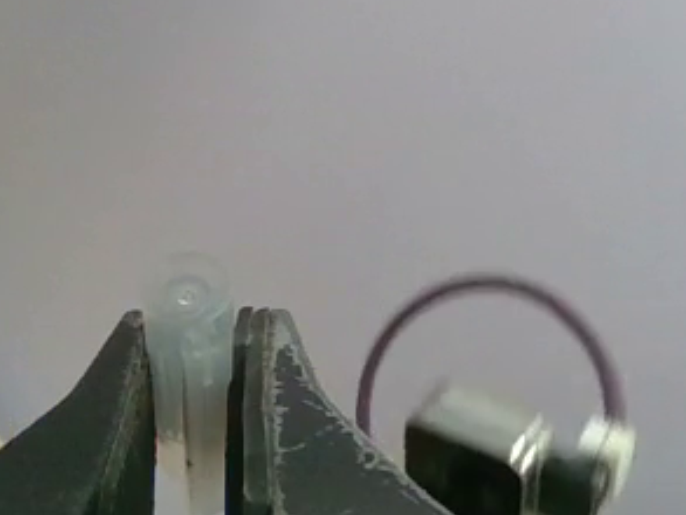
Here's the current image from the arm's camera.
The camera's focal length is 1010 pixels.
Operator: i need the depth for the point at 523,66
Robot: about 78.2 centimetres
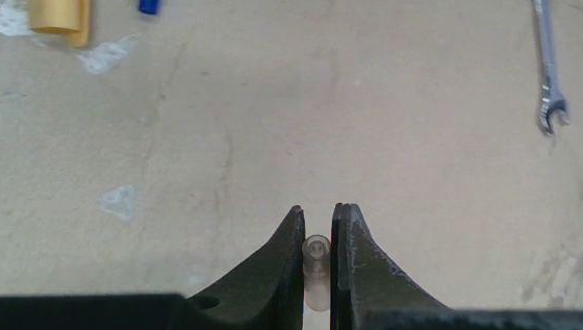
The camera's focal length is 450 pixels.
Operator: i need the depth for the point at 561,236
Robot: about 37.6 centimetres
